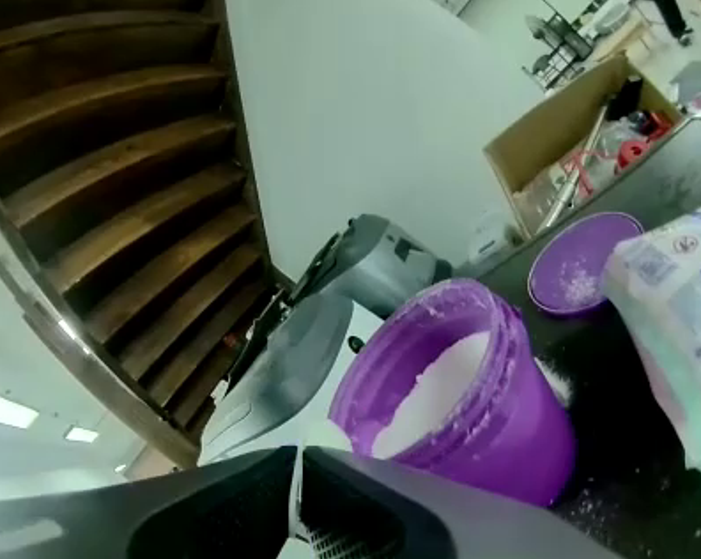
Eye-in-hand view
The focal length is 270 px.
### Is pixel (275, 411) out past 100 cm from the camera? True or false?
false

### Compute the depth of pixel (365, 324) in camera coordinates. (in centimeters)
66.6 cm

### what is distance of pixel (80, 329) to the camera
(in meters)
0.673 m

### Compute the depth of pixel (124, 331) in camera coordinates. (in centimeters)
90.5 cm

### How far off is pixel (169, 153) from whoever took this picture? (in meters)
0.953 m

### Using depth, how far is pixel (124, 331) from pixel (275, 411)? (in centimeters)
97.4 cm

